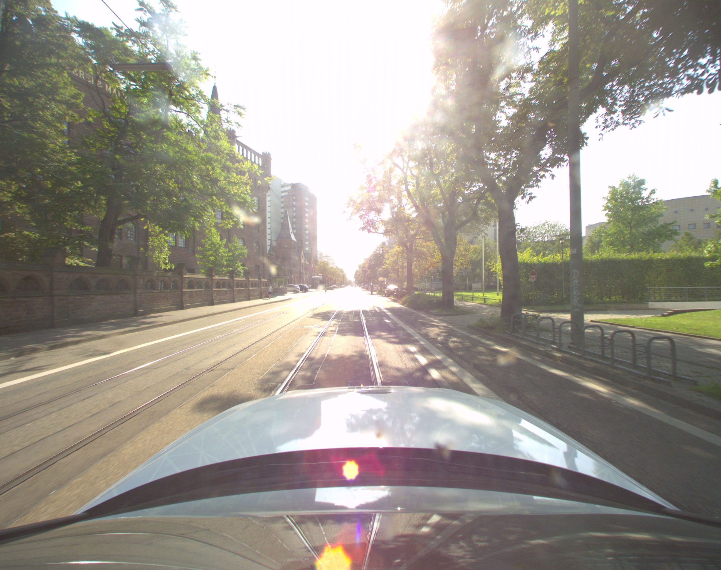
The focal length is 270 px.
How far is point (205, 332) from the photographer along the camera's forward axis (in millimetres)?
9222

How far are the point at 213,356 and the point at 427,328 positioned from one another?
21.7 ft

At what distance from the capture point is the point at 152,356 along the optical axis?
5.86m

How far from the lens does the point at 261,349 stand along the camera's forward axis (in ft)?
21.9

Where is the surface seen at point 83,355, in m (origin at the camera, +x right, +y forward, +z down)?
(-6.60, 6.31, 1.67)

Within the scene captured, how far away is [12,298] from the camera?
8.37m

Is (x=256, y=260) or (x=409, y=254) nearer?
(x=409, y=254)

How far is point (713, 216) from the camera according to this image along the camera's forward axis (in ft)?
33.1

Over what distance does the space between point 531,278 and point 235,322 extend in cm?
1536

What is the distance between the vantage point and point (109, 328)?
997 centimetres

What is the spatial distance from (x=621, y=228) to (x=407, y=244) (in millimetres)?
19599

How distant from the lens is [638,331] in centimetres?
841

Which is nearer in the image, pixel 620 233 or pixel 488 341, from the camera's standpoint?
pixel 488 341

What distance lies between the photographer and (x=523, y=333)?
8.14 meters

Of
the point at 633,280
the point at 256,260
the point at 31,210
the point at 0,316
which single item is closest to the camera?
the point at 0,316

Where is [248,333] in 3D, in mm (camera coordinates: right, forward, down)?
(-3838, 8818, 1609)

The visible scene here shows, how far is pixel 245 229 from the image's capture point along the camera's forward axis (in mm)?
40841

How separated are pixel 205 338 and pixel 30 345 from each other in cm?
430

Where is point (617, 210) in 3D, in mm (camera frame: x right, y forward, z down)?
(23498, 25120, -6710)

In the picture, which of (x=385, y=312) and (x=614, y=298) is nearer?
(x=385, y=312)

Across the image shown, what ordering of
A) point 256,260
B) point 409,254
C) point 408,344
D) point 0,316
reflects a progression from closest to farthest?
1. point 408,344
2. point 0,316
3. point 409,254
4. point 256,260

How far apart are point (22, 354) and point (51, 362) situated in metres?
1.71

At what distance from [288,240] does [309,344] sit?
59.1 metres
